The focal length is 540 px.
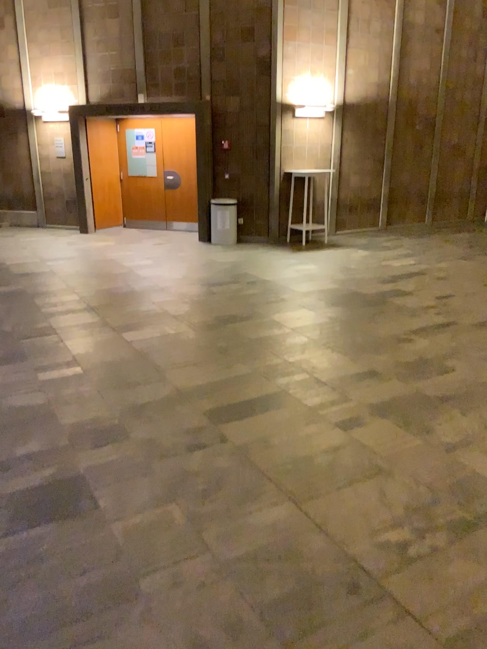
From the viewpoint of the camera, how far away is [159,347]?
4.19m

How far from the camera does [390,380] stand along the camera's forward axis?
11.9 ft

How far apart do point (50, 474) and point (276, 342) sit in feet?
7.13

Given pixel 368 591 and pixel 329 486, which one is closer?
pixel 368 591

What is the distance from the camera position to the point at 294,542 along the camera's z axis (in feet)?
7.02

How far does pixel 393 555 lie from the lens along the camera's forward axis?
2072 mm

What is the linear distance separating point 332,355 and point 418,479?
1.59 metres

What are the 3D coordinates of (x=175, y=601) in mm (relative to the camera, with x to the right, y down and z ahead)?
(-233, 979, 1859)

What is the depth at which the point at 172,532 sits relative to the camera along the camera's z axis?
7.19ft

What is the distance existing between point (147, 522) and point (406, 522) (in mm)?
1081

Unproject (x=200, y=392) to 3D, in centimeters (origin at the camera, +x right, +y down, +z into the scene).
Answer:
(-27, 48, 344)

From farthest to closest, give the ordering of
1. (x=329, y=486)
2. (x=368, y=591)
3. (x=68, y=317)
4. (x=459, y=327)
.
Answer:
(x=68, y=317), (x=459, y=327), (x=329, y=486), (x=368, y=591)

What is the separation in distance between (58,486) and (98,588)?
0.69 meters

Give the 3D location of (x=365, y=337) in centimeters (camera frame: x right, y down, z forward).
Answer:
(101, 16, 441)

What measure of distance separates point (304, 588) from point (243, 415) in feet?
4.29

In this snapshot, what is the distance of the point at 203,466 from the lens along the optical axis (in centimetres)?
264

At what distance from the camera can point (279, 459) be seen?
2.71 metres

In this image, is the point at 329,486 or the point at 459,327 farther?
the point at 459,327

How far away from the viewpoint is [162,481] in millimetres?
2520

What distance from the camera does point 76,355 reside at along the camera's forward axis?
4.04 m

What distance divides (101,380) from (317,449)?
5.19 ft

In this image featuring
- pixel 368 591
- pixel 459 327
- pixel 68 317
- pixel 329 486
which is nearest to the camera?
pixel 368 591
